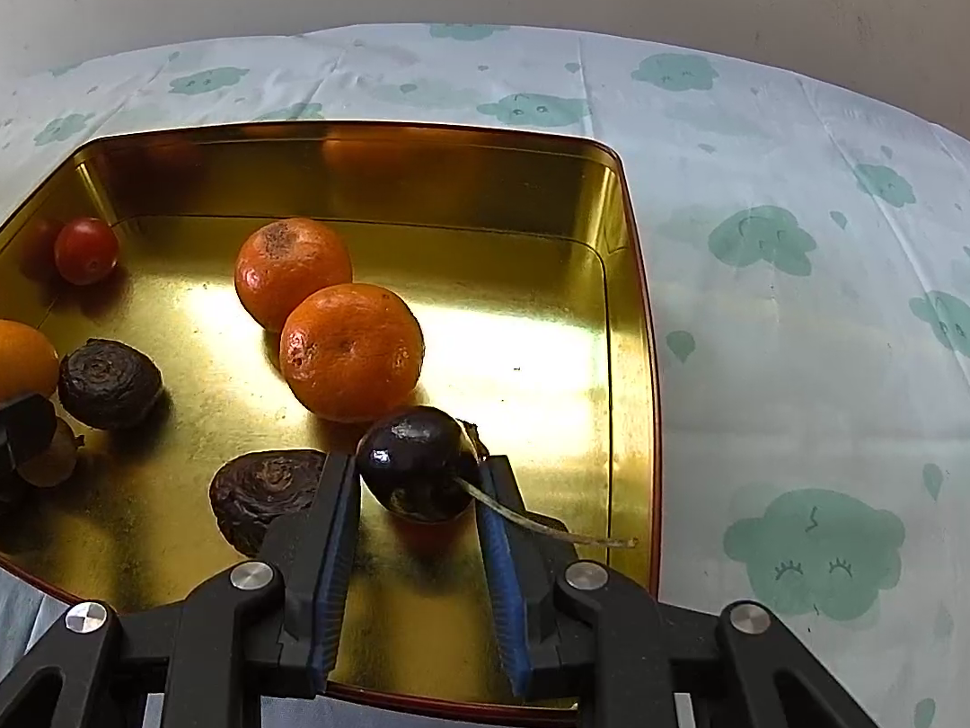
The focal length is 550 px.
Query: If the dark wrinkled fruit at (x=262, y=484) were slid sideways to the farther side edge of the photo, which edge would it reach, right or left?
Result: right
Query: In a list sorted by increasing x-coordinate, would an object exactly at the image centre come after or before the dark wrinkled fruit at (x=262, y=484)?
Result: after
